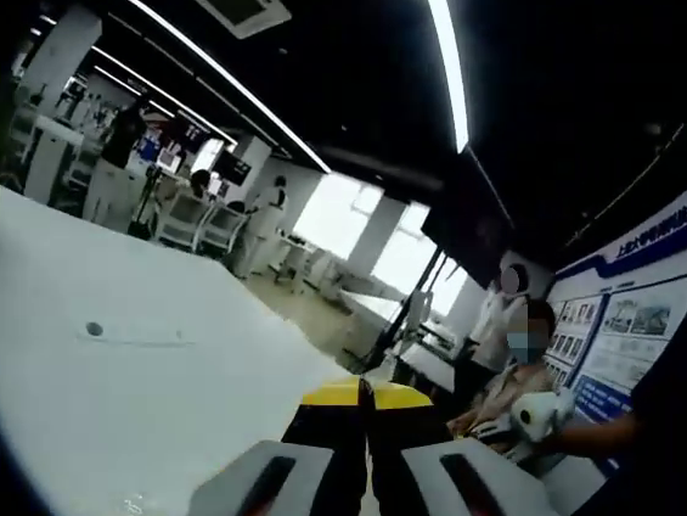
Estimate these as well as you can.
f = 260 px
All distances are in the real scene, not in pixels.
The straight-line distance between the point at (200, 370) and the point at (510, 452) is 0.558 m.
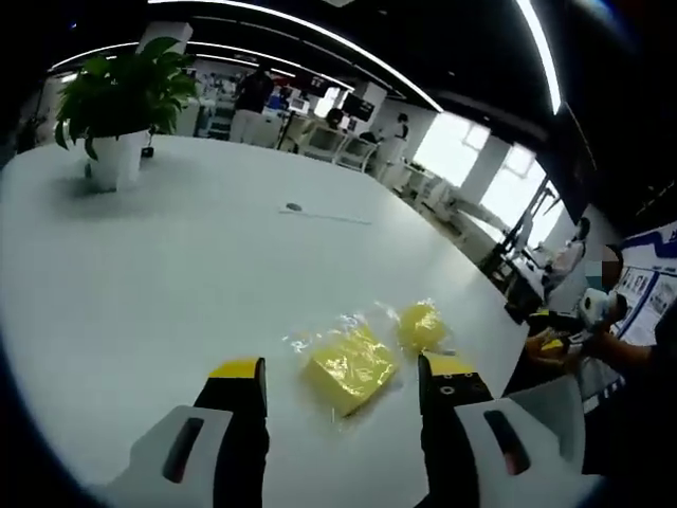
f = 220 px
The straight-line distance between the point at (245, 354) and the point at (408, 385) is 0.212 m.
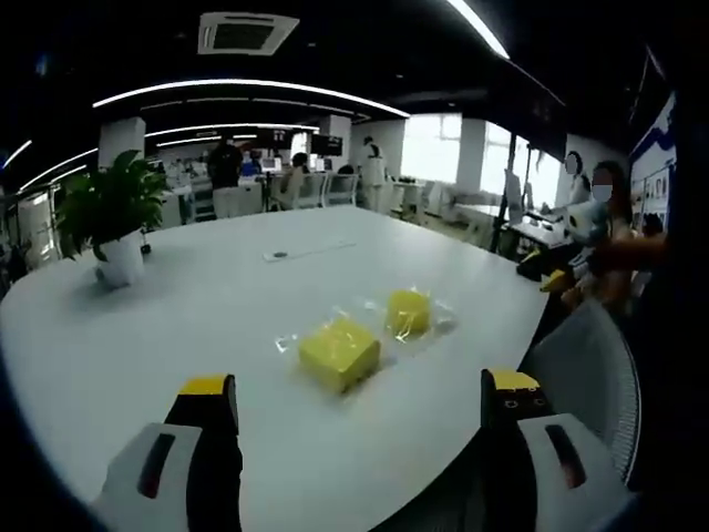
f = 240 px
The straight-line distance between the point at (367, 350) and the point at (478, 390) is 0.166 m.
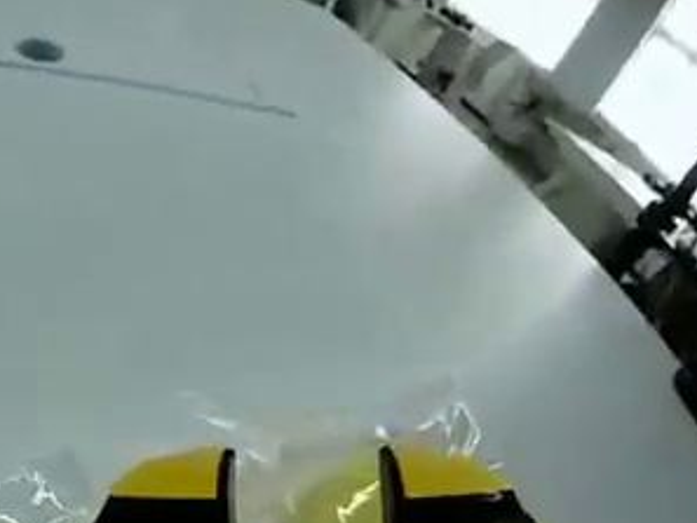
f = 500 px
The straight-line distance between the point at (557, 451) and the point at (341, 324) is 0.173 m.
